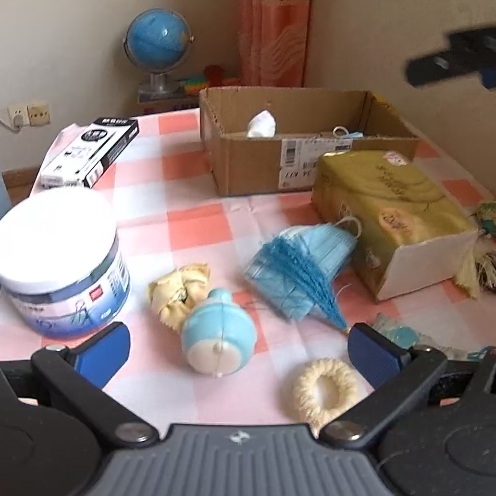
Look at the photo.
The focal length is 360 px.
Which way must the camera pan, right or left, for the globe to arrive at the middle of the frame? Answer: left
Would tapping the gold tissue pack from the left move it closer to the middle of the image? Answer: no
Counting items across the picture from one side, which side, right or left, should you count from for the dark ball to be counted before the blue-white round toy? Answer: right
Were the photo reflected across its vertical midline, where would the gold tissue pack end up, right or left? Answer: left
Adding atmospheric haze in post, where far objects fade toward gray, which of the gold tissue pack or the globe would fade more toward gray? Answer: the globe
